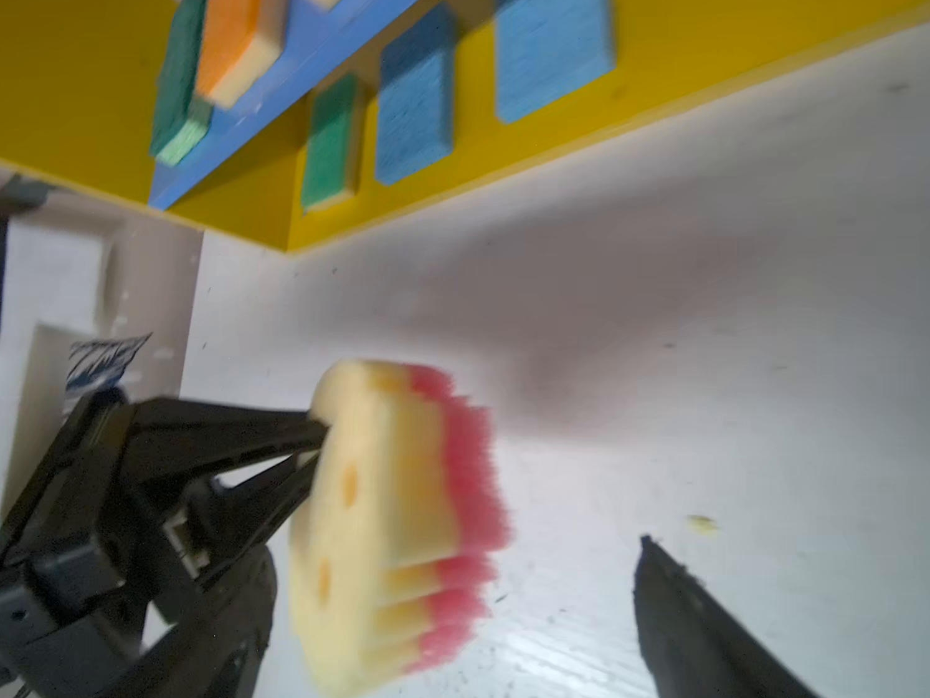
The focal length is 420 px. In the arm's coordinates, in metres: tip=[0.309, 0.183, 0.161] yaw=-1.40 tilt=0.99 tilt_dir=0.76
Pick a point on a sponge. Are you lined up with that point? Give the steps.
Sponge: at (377, 526)
Spot straight below the gripper: (651, 509)
Offset right in the image: about -0.025 m
Offset up in the image: about 0.005 m (measured parallel to the ground, though from here the point appears below the landing spot)
Image right, in the arm's axes = (cos(yaw), sin(yaw)) = (cos(-1.40), sin(-1.40)) = (0.170, -0.985)
Image up, in the arm's axes = (-sin(yaw), cos(yaw)) = (0.985, 0.170)
Move = offset right * image right + offset up * image up = -0.025 * (0.170, -0.985) + 0.005 * (0.985, 0.170) = (0.001, 0.025) m
Goal = tip + move = (0.309, 0.183) + (0.001, 0.025) = (0.310, 0.208) m
Length of the move = sqrt(0.001^2 + 0.025^2) = 0.025 m
Lined up (within 0.02 m)? 0.025 >= 0.02, so no
